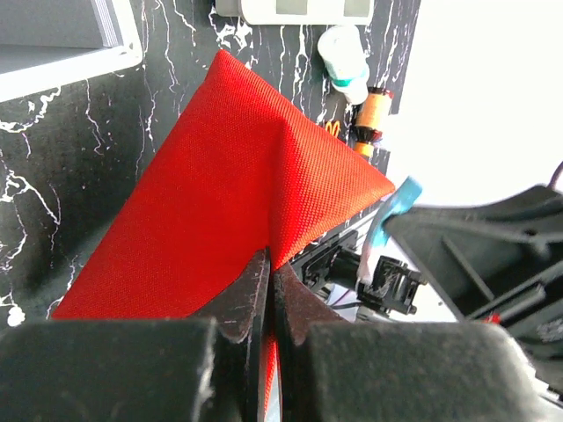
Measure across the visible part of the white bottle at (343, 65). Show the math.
Physical span ~ 4.3 cm
Endpoints: (327, 70), (364, 60)
Span in pixels = sqrt((364 - 327)**2 + (70 - 60)**2) = 38 px
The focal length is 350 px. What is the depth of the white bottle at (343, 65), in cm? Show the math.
Distance from the camera = focal length * physical span / span in pixels = 350 * 4.3 / 38 = 39.6 cm
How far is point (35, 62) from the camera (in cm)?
8.5
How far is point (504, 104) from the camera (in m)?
0.628
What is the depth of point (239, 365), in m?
0.048
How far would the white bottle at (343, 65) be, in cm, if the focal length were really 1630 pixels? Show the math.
Distance from the camera = focal length * physical span / span in pixels = 1630 * 4.3 / 38 = 184.4 cm
